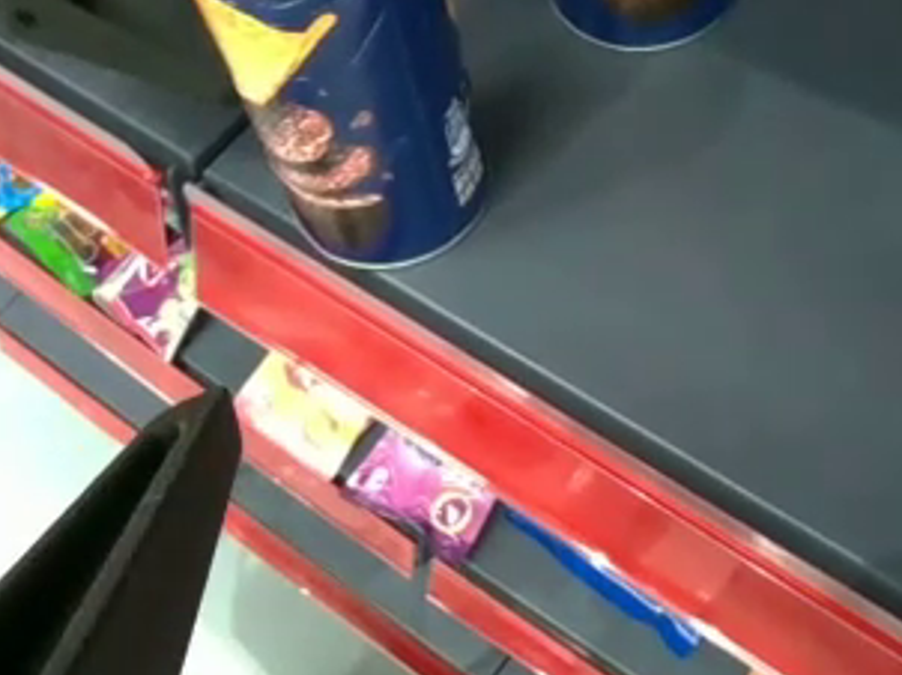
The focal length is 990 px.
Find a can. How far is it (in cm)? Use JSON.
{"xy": [321, 4], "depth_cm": 21.1}
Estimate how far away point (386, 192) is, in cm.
27.5
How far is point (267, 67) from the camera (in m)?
0.23
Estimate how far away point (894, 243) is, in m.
0.30
